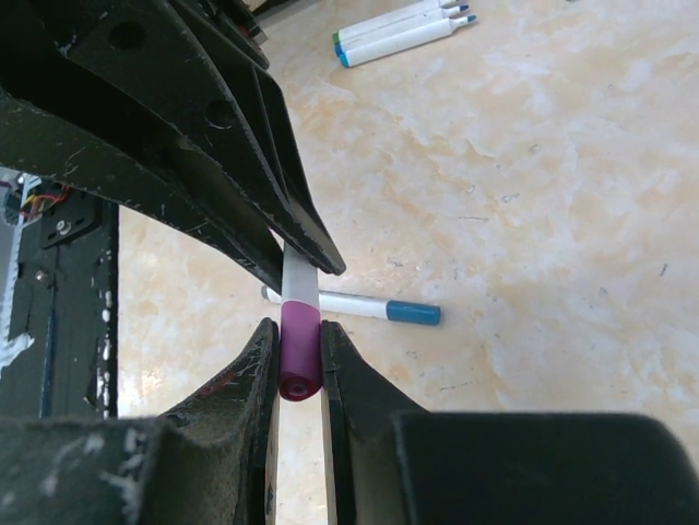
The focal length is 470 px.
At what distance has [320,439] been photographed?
10.91 inches

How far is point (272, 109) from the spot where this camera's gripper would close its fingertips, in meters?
0.081

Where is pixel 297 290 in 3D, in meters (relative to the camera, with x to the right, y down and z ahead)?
(-0.017, 0.009, 0.154)

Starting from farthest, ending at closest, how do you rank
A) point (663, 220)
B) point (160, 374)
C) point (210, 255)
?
point (210, 255) → point (160, 374) → point (663, 220)

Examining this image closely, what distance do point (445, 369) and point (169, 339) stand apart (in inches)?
8.05

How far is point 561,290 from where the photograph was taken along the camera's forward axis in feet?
0.881

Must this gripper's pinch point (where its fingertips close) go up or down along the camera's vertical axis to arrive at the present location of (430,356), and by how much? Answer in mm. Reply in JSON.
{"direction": "down", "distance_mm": 33}

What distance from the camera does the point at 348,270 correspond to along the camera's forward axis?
0.320m

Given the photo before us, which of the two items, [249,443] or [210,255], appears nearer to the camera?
[249,443]

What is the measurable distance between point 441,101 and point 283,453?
26.8 centimetres

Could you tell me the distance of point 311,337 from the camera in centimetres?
13.7

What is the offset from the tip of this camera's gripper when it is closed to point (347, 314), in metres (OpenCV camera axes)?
(0.012, 0.012, 0.156)

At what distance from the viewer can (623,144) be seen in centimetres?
29.2

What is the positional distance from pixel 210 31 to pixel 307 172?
0.249 metres

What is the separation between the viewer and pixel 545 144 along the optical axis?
12.20 inches

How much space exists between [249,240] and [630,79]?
280 millimetres

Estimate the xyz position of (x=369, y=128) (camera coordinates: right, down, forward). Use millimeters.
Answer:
(15, -103, 367)

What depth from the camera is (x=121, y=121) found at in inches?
4.90

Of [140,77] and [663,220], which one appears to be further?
[663,220]

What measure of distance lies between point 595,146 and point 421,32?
6.55 inches

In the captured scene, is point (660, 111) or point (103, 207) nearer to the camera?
point (660, 111)

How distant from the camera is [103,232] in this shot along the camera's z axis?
0.424 metres

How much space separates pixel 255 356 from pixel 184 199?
0.058 metres

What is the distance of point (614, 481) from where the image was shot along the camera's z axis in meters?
0.033

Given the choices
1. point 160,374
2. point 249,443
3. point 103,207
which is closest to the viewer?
point 249,443

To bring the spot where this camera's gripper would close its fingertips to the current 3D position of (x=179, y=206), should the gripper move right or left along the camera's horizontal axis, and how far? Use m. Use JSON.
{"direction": "left", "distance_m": 0.038}

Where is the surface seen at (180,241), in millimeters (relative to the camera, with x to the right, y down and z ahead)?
(-142, -18, 387)
